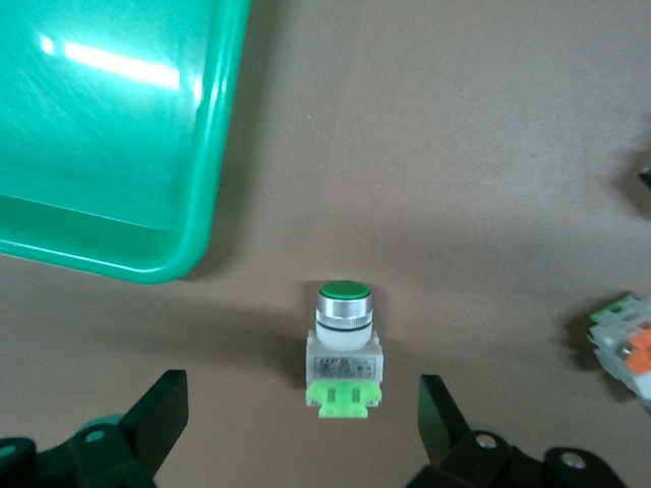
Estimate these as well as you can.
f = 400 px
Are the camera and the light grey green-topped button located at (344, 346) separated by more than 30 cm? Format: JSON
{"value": false}
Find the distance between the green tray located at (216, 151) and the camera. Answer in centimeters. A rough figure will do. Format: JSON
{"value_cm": 16}
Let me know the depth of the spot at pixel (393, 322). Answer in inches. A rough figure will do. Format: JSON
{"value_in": 8}
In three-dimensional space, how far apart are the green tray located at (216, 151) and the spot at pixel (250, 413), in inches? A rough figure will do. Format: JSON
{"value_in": 6}
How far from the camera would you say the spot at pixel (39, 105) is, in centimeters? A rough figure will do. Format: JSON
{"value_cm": 19}
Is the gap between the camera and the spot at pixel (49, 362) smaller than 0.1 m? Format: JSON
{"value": false}
